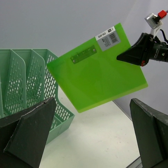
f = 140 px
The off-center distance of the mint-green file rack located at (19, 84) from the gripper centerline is 10.5 inches left.
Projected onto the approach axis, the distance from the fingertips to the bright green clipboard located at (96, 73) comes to 10.6 inches.
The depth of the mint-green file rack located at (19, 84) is 18.7 inches.
